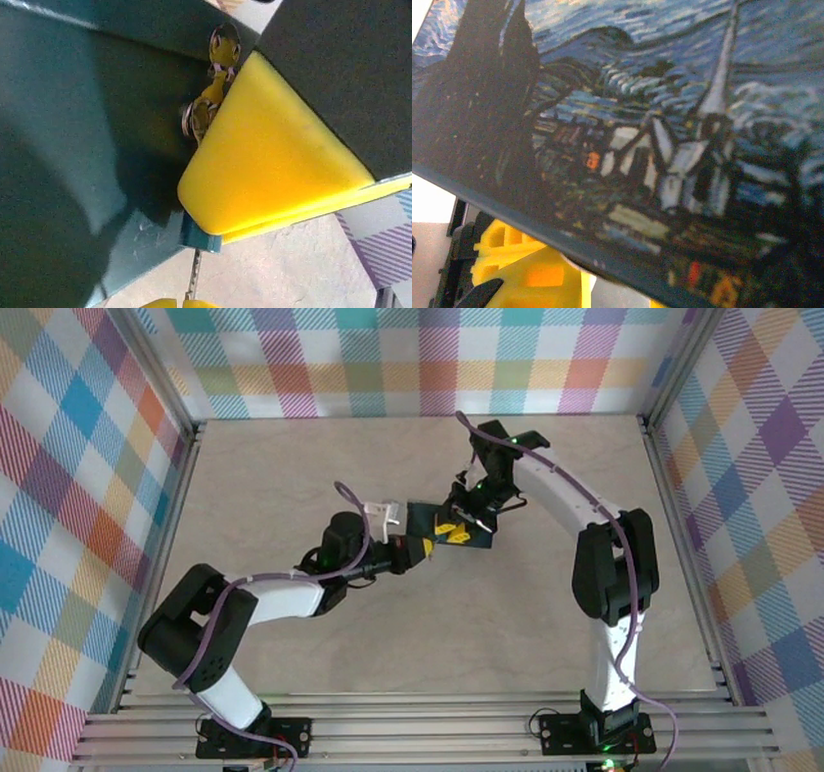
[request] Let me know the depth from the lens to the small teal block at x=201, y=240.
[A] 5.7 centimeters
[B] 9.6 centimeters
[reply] B
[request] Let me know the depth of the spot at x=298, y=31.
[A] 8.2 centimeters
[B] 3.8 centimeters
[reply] A
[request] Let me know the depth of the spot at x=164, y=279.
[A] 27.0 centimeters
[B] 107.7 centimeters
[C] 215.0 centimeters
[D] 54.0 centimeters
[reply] A
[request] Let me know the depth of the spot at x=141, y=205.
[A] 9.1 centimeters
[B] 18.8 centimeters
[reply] A
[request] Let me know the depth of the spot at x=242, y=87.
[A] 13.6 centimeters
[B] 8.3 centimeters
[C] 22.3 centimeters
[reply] B
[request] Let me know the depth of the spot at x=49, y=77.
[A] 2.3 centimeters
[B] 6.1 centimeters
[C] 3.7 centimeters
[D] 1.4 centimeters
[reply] B
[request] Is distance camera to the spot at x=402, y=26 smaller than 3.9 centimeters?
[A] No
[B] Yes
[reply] A
